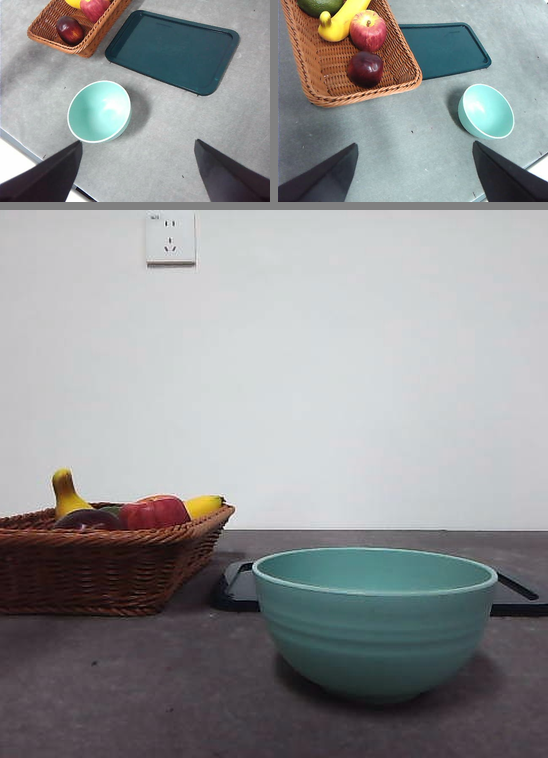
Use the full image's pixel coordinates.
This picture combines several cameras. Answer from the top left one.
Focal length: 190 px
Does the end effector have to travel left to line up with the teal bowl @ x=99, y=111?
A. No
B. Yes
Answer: B
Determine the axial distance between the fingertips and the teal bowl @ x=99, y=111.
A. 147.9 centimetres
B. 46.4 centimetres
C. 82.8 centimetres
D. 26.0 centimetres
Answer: D
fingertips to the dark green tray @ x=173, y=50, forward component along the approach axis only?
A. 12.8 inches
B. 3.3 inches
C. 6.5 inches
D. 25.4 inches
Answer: A
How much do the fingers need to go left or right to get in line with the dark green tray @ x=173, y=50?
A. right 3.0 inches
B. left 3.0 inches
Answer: A
